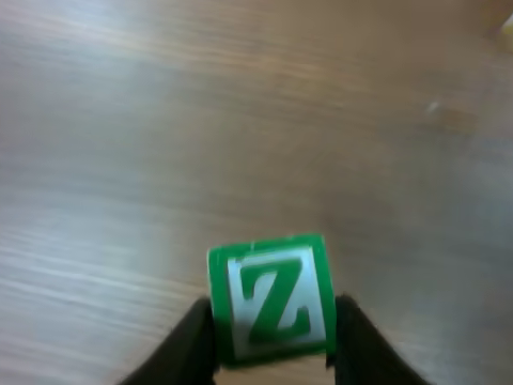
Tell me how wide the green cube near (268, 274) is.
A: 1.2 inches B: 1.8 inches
A
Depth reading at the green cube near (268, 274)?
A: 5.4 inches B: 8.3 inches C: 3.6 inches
C
